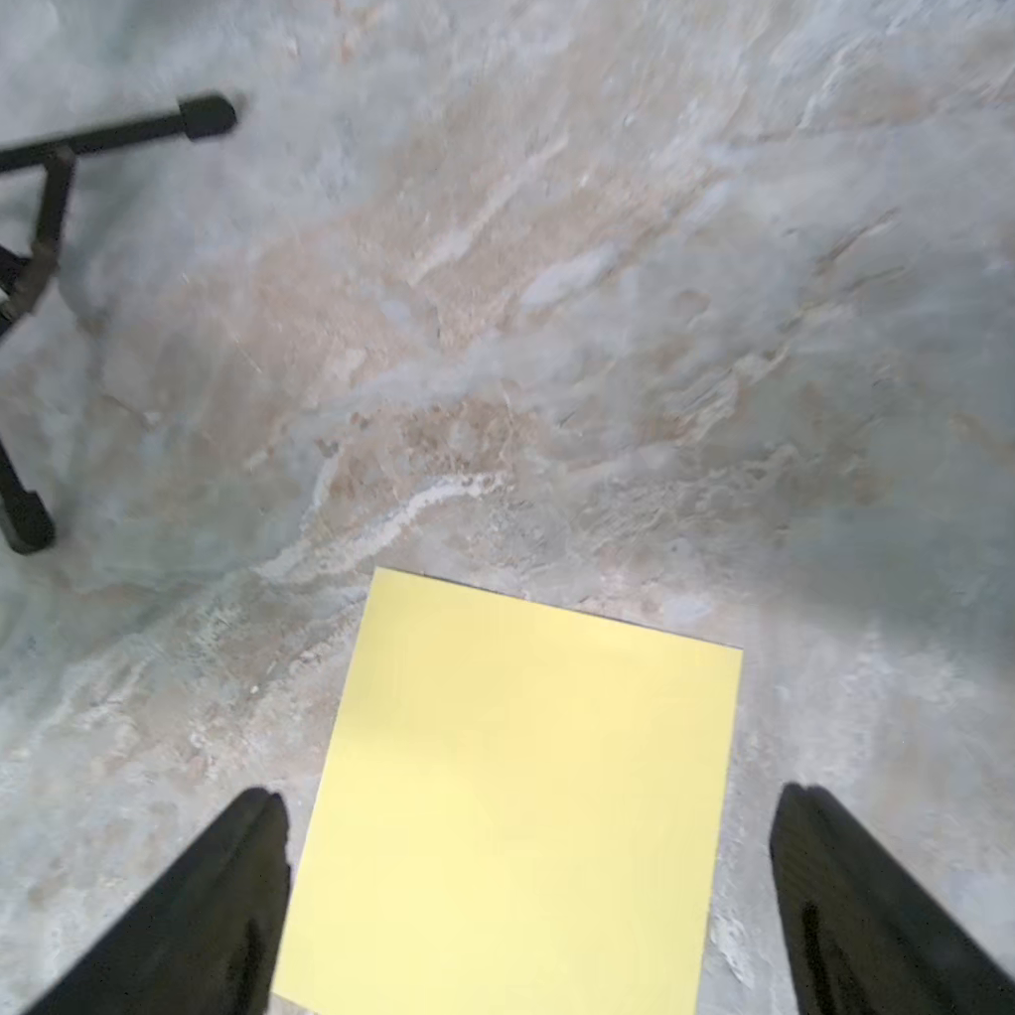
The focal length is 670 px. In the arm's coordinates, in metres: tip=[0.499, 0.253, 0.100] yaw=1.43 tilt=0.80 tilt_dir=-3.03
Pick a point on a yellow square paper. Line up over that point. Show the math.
Yellow square paper: at (501, 892)
Going straight down, the gripper lands at: (615, 764)
Gap right in the image: about -0.034 m
Gap up in the image: about -0.033 m
Image right, in the arm's axes = (cos(yaw), sin(yaw)) = (cos(1.43), sin(1.43)) = (0.140, 0.990)
Image up, in the arm's axes = (-sin(yaw), cos(yaw)) = (-0.990, 0.140)
Move = gap right * image right + gap up * image up = -0.034 * (0.140, 0.990) + (-0.033) * (-0.990, 0.140) = (0.028, -0.038) m
New position = tip + move = (0.499, 0.253) + (0.028, -0.038) = (0.527, 0.215) m
Distance to move = sqrt(0.028^2 + (-0.038)^2) = 0.047 m
Lined up before the move (within 0.02 m)? 0.047 >= 0.02, so no
